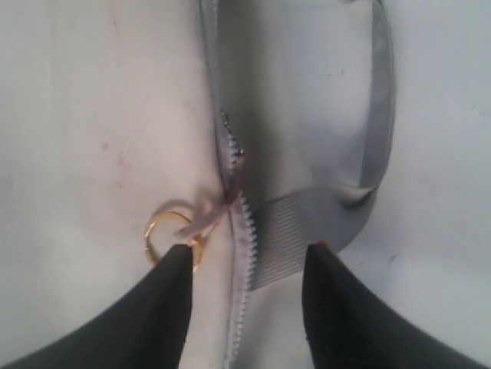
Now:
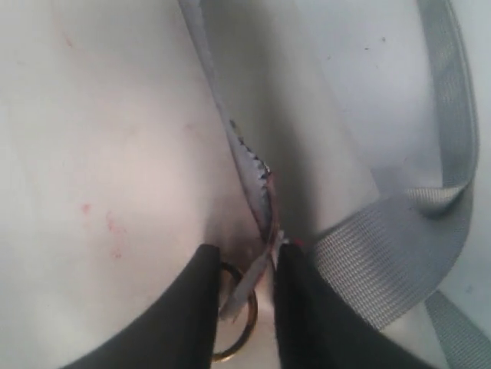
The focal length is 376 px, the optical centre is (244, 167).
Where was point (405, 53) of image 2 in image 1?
[357, 85]
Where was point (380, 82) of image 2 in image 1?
[335, 102]
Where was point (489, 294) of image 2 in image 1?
[371, 269]
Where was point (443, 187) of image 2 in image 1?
[358, 186]
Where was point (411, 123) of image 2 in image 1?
[349, 138]
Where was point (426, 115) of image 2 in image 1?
[360, 135]
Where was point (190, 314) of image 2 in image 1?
on the gripper
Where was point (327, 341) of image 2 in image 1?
on the gripper
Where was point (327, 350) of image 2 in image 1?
on the gripper
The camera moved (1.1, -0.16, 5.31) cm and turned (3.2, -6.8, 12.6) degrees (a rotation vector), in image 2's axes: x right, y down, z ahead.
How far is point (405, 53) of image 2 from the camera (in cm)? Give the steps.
Match in image 1: (357, 85)
Lens distortion: small
With the camera's turn undone = (357, 85) rotated by (-3.2, 6.8, -12.6) degrees = (386, 76)
Parallax in y = 76 - 53 = 23 px
Pixels from centre = 76 - 167 = -91 px
Depth = (focal length * move down - pixels from centre * move ahead) / parallax = (376 * (-0.16) - (-91) * 5.31) / 23 = (-60.16 - (-483.21)) / 23 = 423.05 / 23 = 18.4 cm
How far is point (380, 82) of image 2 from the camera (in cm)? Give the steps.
Match in image 1: (335, 102)
Lens distortion: small
With the camera's turn undone = (335, 102) rotated by (-3.2, 6.8, -12.6) degrees = (368, 98)
Parallax in y = 98 - 82 = 16 px
Pixels from centre = 98 - 167 = -69 px
Depth = (focal length * move down - pixels from centre * move ahead) / parallax = (376 * (-0.16) - (-69) * 5.31) / 16 = (-60.16 - (-366.39)) / 16 = 306.23 / 16 = 19.1 cm
